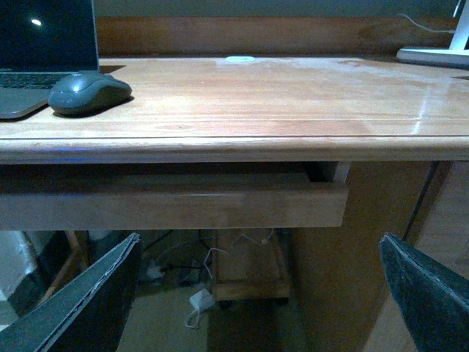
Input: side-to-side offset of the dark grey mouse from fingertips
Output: Left: 16.6 cm.
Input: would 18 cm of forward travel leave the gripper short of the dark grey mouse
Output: Yes.
